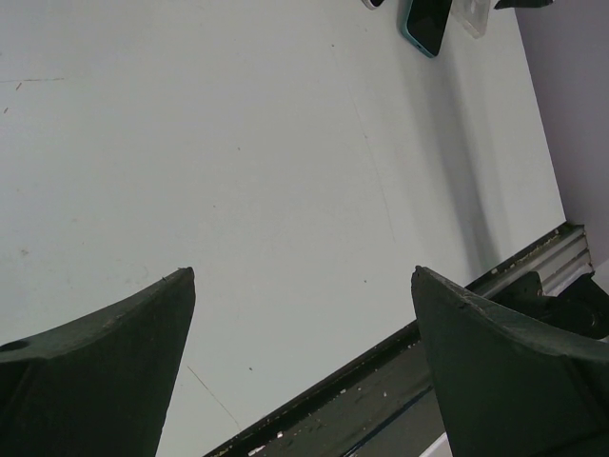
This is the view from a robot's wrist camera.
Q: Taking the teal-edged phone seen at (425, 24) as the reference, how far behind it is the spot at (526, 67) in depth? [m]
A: Something like 0.161 meters.
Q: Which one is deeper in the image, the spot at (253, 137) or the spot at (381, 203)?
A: The spot at (381, 203) is further.
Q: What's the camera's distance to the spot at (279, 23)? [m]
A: The camera is 0.374 meters from the spot at (279, 23).
